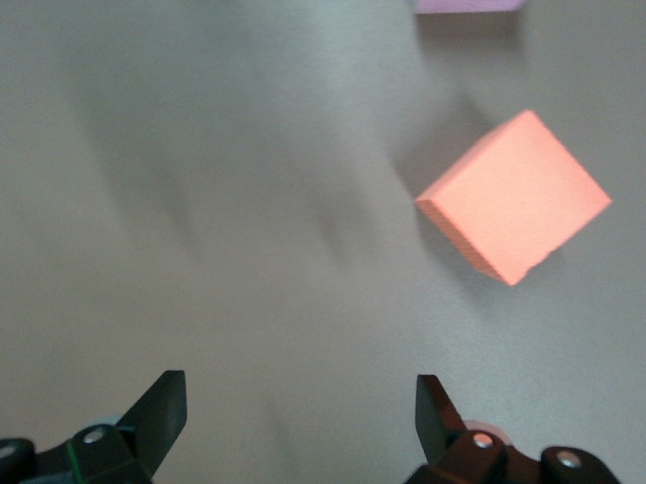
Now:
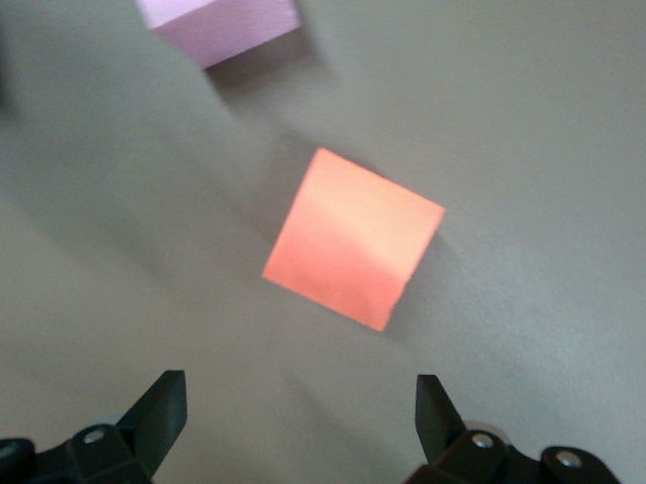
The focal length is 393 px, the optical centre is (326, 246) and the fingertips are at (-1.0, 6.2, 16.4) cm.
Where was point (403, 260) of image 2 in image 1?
[557, 231]
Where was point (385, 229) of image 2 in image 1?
[554, 199]
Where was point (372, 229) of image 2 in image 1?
[543, 195]
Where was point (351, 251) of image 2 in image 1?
[517, 207]
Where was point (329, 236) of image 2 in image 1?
[504, 188]
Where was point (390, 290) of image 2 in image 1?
[535, 253]
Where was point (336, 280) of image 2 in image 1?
[493, 227]
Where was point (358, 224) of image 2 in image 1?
[533, 186]
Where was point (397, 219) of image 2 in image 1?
[567, 194]
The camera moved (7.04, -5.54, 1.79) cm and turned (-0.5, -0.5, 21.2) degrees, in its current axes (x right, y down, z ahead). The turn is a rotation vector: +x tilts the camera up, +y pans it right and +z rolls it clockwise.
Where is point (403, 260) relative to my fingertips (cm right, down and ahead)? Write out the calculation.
In image 1: (557, 231)
Lens distortion: small
With the camera's turn undone = (557, 231) rotated by (0.5, 0.5, -21.2) degrees = (540, 144)
Disparity in x = 540 - 403 = 137 px
Pixels from centre = 540 - 326 = 214 px
Depth = (focal length * move right - pixels from centre * move ahead) / disparity = (393 * 7.04 - 214 * 1.79) / 137 = (2766.72 - 383.06) / 137 = 2383.66 / 137 = 17.4 cm
Right of the camera = (x - centre x) * depth / focal length = (403 - 326) * 17.4 / 393 = 3.4 cm
Down from the camera = (y - centre y) * depth / focal length = (260 - 246) * 17.4 / 393 = 0.6 cm
From the fingertips = (right, down, depth) - fingertips = (3.4, 0.6, 17.4) - (-1.0, 6.2, 16.4) = (4.4, -5.6, 1.0) cm
Would closing now pinch that exact spot? no
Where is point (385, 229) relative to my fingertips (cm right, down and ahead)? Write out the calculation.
In image 1: (554, 199)
Lens distortion: small
With the camera's turn undone = (554, 199) rotated by (0.5, 0.5, -21.2) degrees = (526, 115)
Disparity in x = 526 - 385 = 141 px
Pixels from centre = 526 - 326 = 200 px
Depth = (focal length * move right - pixels from centre * move ahead) / disparity = (393 * 7.04 - 200 * 1.79) / 141 = (2766.72 - 358) / 141 = 2408.72 / 141 = 17.1 cm
Right of the camera = (x - centre x) * depth / focal length = (385 - 326) * 17.1 / 393 = 2.6 cm
Down from the camera = (y - centre y) * depth / focal length = (229 - 246) * 17.1 / 393 = -0.7 cm
From the fingertips = (right, down, depth) - fingertips = (2.6, -0.7, 17.1) - (-1.0, 6.2, 16.4) = (3.6, -6.9, 0.7) cm
Would closing now pinch that exact spot? no
